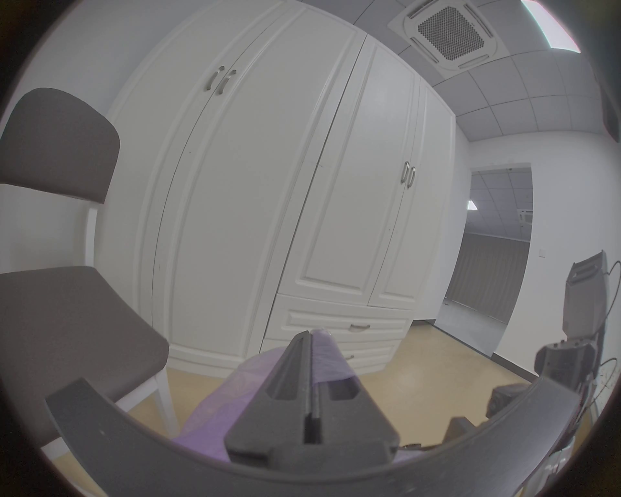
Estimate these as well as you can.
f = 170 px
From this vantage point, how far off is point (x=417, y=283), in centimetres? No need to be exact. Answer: 79 centimetres from the camera.
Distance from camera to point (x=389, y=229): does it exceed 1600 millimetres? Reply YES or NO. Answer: NO.
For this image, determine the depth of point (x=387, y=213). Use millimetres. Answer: That's 634 millimetres.
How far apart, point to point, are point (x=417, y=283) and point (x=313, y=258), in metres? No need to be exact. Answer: Around 0.62 metres, point to point.
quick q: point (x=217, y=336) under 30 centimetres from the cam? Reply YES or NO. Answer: NO.
